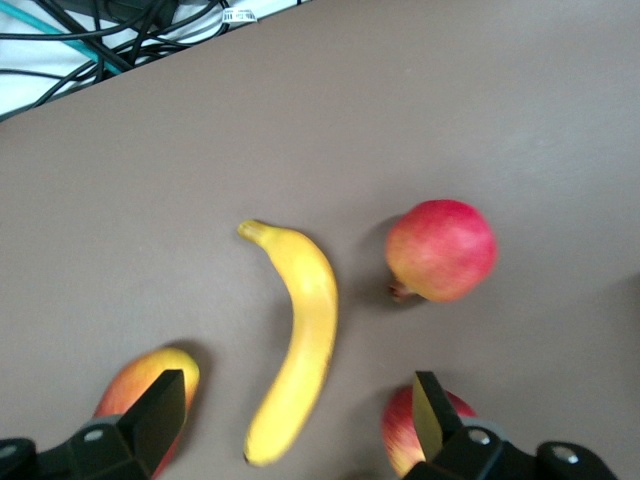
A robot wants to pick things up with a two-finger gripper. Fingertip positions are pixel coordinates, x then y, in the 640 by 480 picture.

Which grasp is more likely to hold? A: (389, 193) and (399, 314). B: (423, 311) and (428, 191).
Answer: B

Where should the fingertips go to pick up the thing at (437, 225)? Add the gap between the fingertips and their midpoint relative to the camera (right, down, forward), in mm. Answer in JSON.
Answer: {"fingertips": [[433, 191], [441, 311]], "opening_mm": 90, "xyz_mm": [85, 5, 288]}

